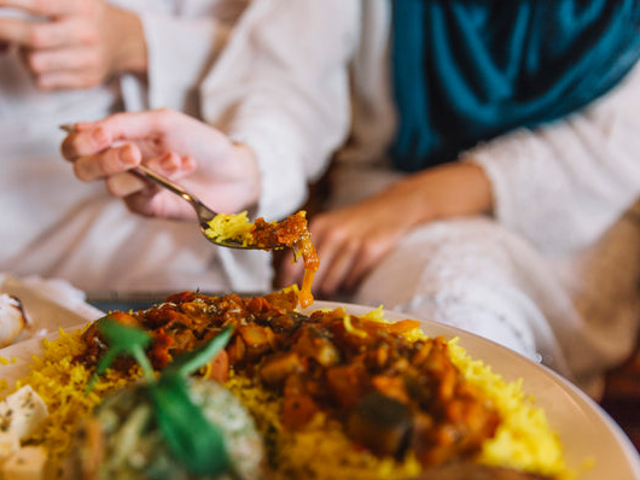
Please identify which of the fresh green garnish at pixel (173,396) and the white cheese cube at pixel (25,411) is nearest the camera. Return JSON. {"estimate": "fresh green garnish"}
What's the z-distance of the eggplant piece at pixel (382,425) from the camera? Use centimetres. Return JSON. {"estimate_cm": 36.5}
Does the metal spoon at pixel (190,199) or pixel (540,57) sit farther from the camera? Return JSON. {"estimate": "pixel (540,57)"}
Let me check the distance from the metal spoon at pixel (190,199) to the fresh green garnish at pixel (173,396). Use centimetres. Return JSON. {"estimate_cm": 22.0}
